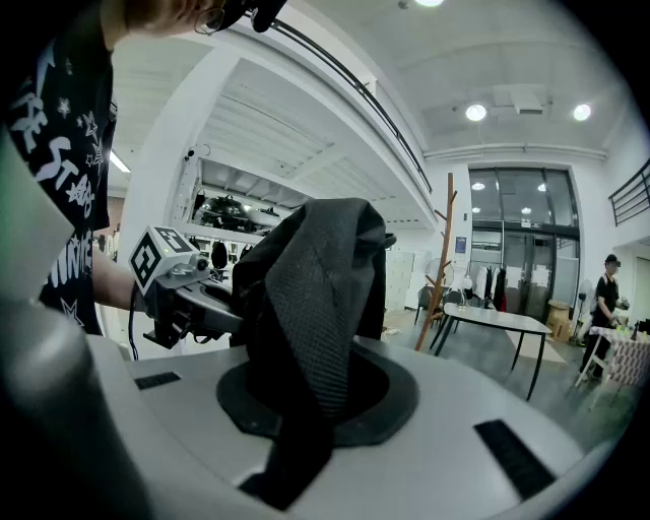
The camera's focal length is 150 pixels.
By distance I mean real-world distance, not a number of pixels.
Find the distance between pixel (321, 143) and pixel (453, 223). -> about 4.20 meters
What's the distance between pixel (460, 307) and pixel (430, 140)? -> about 5.16 meters
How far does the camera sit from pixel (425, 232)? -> about 4.26 meters
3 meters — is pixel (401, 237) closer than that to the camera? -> no
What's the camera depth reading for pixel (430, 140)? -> about 3.64 meters
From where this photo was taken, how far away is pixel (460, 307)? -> about 1.43 meters
